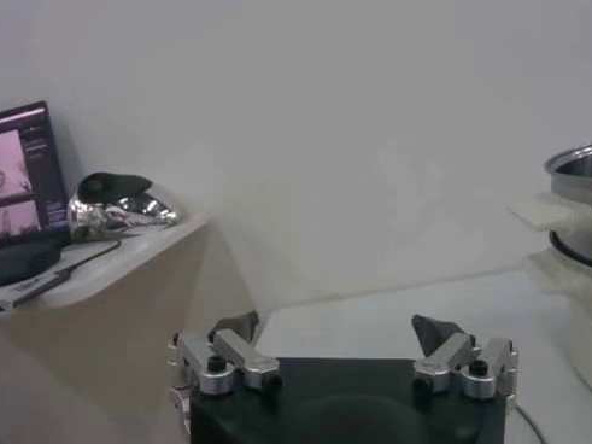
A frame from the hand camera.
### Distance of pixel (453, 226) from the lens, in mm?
651 mm.

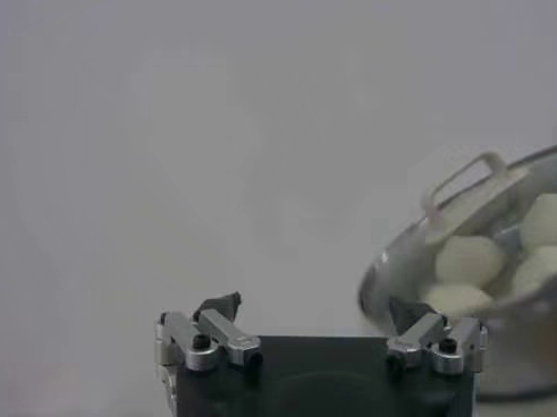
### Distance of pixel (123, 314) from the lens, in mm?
657 mm.

